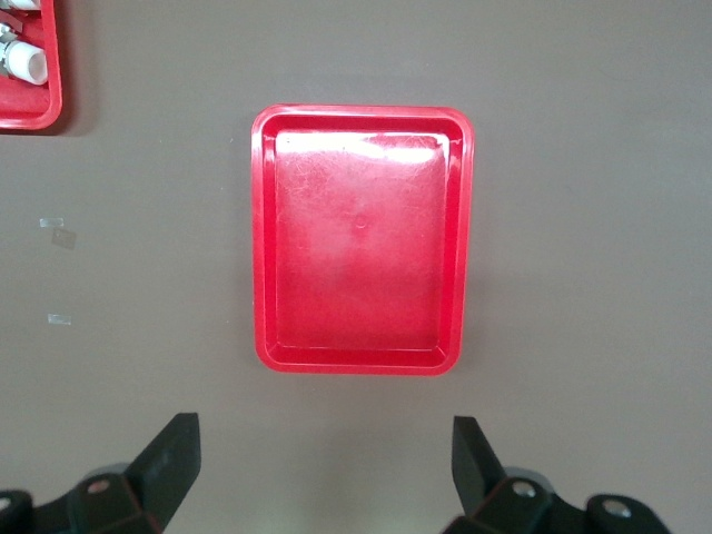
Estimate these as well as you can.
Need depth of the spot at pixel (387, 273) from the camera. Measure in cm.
It's 56.3 centimetres away.
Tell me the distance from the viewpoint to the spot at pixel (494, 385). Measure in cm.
Roughly 58.9 centimetres from the viewpoint.
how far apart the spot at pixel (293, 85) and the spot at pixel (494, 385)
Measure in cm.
It's about 47.3 centimetres.
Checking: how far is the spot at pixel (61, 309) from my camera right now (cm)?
Roughly 58.0 centimetres.
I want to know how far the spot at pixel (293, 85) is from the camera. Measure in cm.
52.6 centimetres or so.
